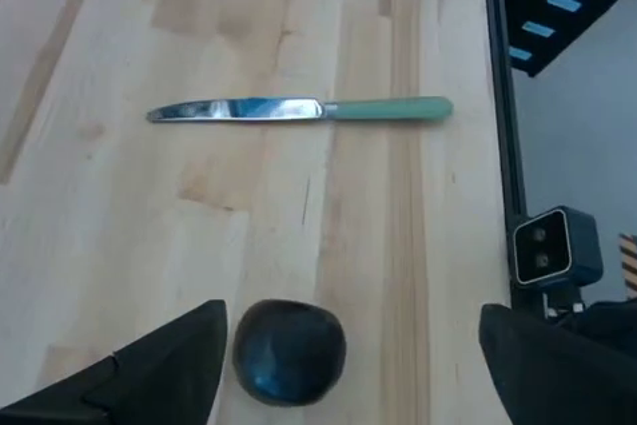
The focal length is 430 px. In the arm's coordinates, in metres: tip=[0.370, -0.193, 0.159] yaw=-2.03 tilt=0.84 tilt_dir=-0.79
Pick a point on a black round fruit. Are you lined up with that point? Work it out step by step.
Black round fruit: at (290, 350)
Spot straight below the gripper: (264, 375)
Gap right in the picture: about 0.010 m
Gap up in the picture: about 0.011 m
Picture right, in the arm's axes = (cos(yaw), sin(yaw)) = (cos(-2.03), sin(-2.03)) = (-0.443, -0.896)
Picture up, in the arm's axes = (-sin(yaw), cos(yaw)) = (0.896, -0.443)
Move = gap right * picture right + gap up * picture up = 0.010 * (-0.443, -0.896) + 0.011 * (0.896, -0.443) = (0.005, -0.014) m
Goal = tip + move = (0.370, -0.193) + (0.005, -0.014) = (0.375, -0.207) m
Distance to move = sqrt(0.005^2 + (-0.014)^2) = 0.015 m
Lined up (within 0.02 m)? 0.015 < 0.02, so yes
